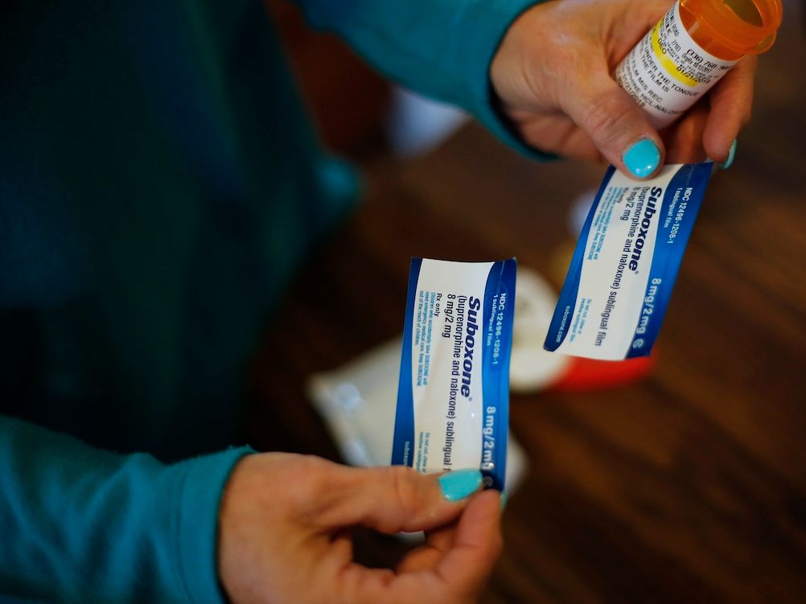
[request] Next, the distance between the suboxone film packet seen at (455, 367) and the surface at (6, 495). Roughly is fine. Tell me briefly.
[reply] About 20 cm, straight-line.
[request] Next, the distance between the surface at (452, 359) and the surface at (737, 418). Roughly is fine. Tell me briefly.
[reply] About 19 cm, straight-line.
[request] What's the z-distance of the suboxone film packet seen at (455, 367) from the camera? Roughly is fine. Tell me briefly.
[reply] 44 cm, roughly.
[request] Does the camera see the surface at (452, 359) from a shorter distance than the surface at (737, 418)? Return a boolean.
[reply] True
